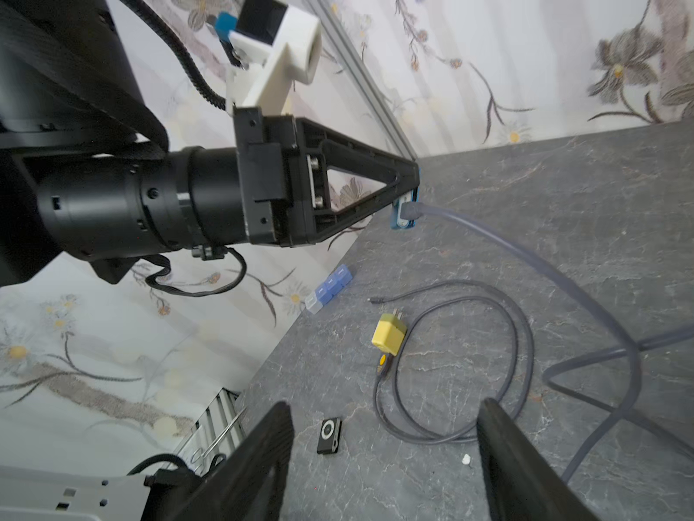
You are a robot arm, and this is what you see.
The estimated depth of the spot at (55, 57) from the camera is 5.4 in.
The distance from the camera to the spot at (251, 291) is 27.7 in.
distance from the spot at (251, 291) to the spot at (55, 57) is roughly 23.3 in
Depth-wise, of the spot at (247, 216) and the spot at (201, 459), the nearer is the spot at (247, 216).
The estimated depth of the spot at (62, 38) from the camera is 5.4 in.
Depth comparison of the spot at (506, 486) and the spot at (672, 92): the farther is the spot at (672, 92).
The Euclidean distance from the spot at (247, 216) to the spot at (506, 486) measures 5.5 in.
